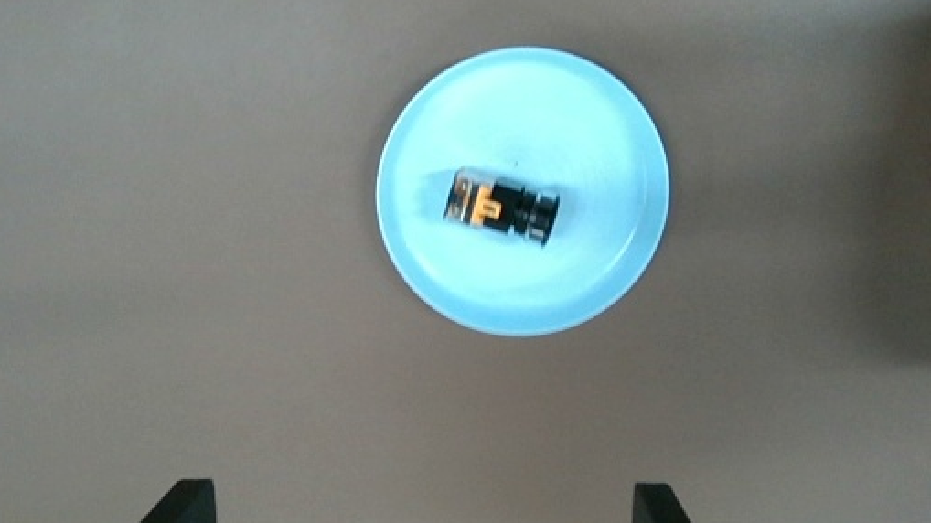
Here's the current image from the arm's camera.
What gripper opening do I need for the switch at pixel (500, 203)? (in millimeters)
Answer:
28
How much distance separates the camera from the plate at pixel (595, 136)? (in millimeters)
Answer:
450
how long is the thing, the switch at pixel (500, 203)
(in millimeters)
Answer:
65
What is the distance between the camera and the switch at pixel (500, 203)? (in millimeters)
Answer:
428
